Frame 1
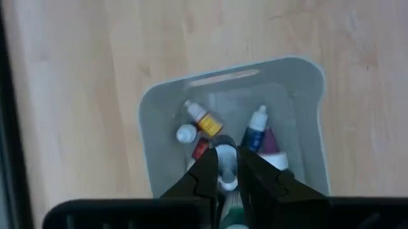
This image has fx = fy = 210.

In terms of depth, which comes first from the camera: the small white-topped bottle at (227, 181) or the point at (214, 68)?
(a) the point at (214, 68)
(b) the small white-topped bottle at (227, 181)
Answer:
(b) the small white-topped bottle at (227, 181)
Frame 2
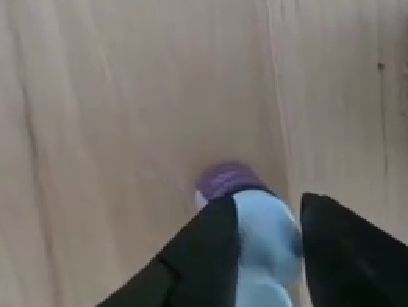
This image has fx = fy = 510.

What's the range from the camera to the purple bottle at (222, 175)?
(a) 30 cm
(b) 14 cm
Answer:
(b) 14 cm
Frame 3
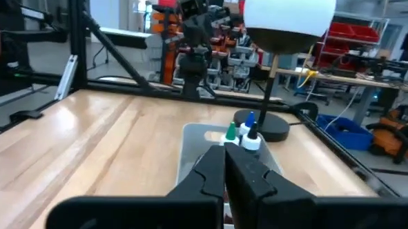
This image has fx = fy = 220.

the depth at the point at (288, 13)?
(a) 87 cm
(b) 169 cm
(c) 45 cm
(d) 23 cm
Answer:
(c) 45 cm
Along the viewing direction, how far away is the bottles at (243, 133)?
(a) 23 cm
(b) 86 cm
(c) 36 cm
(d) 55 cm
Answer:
(c) 36 cm
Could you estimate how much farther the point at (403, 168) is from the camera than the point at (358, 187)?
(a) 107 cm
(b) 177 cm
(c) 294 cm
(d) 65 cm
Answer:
(b) 177 cm
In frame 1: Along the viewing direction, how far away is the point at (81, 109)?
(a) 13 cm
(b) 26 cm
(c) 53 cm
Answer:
(b) 26 cm
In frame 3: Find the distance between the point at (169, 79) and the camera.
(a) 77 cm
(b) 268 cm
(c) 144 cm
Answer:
(b) 268 cm
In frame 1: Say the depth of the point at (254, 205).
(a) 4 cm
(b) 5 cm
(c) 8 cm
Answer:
(c) 8 cm
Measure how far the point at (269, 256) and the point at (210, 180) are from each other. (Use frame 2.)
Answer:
4 cm
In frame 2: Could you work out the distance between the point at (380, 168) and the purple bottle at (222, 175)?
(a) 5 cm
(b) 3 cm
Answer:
(a) 5 cm
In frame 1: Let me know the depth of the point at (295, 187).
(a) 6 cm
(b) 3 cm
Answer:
(a) 6 cm
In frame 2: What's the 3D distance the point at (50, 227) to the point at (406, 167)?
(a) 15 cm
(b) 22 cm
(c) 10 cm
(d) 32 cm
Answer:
(c) 10 cm
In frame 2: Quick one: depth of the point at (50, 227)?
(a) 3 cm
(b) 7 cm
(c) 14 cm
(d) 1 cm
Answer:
(c) 14 cm
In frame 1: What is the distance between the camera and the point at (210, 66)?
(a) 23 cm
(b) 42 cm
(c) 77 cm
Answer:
(a) 23 cm
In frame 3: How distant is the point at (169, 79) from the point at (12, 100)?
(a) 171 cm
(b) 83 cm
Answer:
(a) 171 cm
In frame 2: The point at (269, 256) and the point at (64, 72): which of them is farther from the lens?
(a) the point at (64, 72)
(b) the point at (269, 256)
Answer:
(a) the point at (64, 72)
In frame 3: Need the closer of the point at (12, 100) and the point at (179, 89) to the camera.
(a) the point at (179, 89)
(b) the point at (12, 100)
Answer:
(a) the point at (179, 89)
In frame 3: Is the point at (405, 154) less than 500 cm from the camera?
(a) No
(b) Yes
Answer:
(b) Yes
